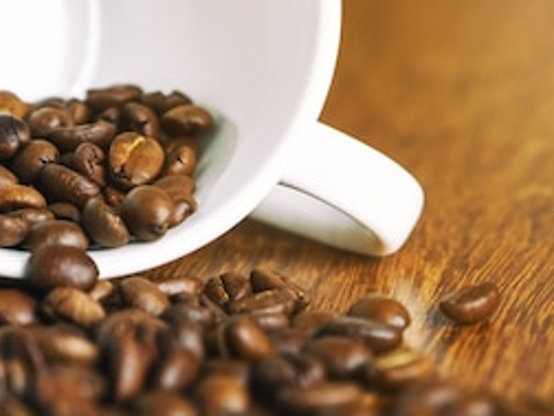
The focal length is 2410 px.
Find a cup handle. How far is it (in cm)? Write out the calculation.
Pixel: (344, 194)
Edge pixels: (280, 179), (420, 212)
Size in pixels = √((420 − 280)² + (212 − 179)²) = 144 px
Real size ≈ 2.1 cm
Distance = focal length × real size / size in pixels = 2410 × 2.1 / 144 = 35.1 cm
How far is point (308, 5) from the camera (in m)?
0.335
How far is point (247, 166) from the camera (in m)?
0.336
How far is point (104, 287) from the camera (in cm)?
32.1
